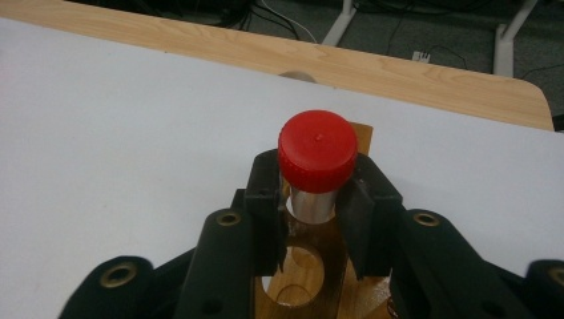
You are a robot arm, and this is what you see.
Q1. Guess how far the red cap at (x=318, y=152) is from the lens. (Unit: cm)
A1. 7.7

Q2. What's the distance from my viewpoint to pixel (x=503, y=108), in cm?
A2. 28.2

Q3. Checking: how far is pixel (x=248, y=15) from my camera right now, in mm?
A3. 1631

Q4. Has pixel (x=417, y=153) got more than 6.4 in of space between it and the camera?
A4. yes

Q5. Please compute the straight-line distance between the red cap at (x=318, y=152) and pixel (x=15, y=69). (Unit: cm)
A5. 41.1

